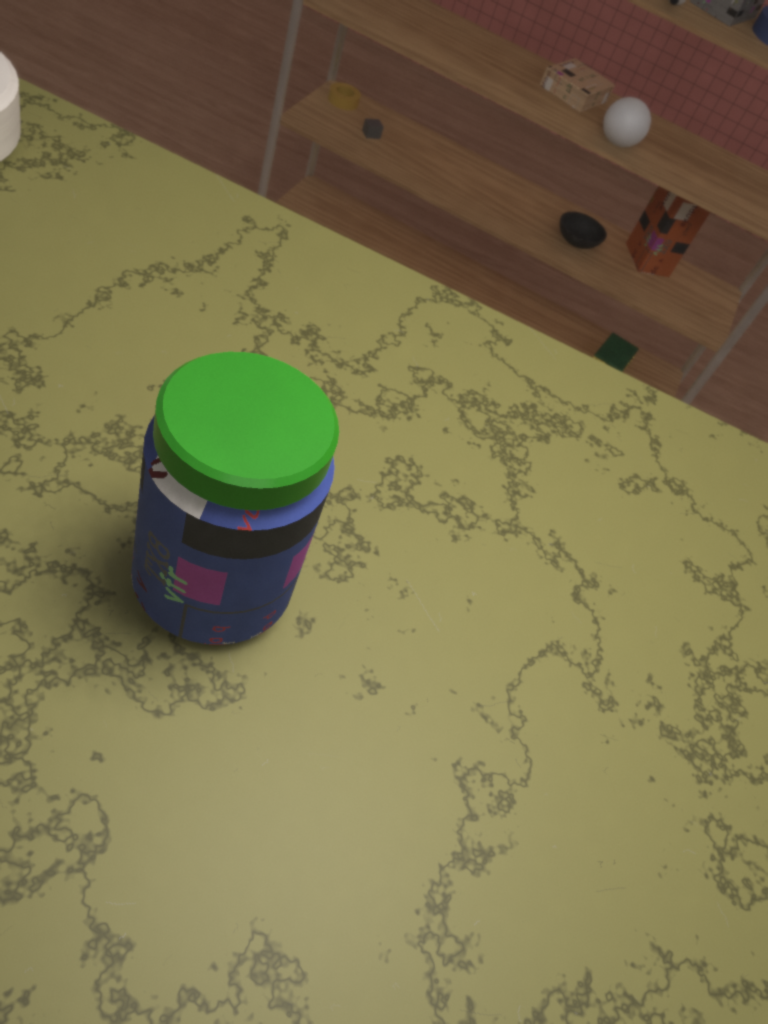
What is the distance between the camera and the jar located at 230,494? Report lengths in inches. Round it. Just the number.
11

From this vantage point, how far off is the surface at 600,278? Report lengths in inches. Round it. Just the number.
57

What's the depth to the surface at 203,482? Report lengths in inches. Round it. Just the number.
11

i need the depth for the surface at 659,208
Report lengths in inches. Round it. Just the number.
57

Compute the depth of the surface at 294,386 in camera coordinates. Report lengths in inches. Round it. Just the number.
12

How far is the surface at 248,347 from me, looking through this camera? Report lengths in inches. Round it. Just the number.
18

